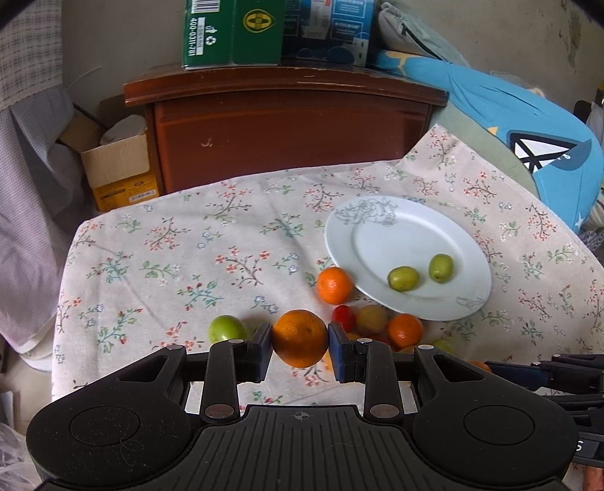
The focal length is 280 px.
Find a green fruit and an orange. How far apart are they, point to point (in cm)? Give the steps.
Green fruit: at (441, 264), depth ≈ 26.7 cm
Orange: at (301, 342), depth ≈ 13.8 cm
Gap in the image plane ≈ 14.9 cm
Depth gap = 26.7 − 13.8 = 12.9 cm
Distance = √(gap in the image plane² + depth gap²) = √(14.9² + 12.9²) = 19.7 cm
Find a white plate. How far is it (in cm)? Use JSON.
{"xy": [374, 236], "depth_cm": 32.7}
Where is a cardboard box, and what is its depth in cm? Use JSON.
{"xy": [223, 31], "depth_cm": 22.8}
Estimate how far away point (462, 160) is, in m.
0.40
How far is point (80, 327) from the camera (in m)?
0.20
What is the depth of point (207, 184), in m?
0.37
